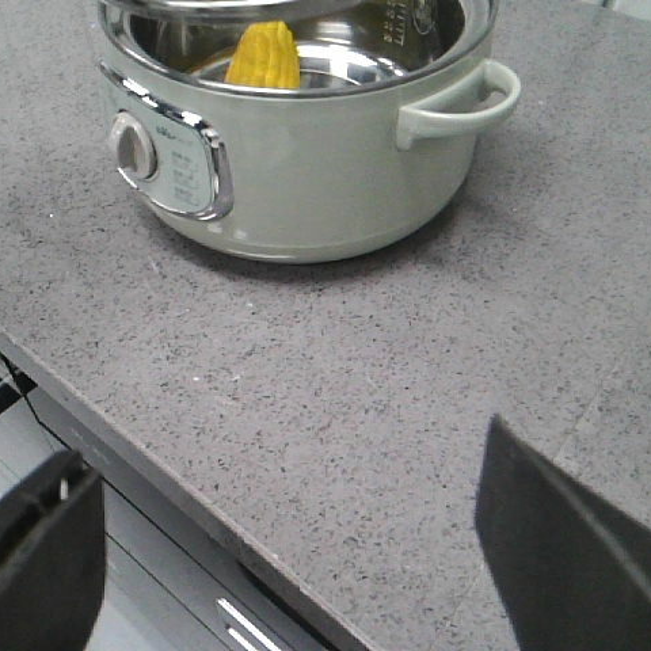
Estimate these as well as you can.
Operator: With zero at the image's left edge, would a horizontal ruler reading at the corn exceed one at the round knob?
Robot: Yes
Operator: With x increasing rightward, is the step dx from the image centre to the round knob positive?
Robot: No
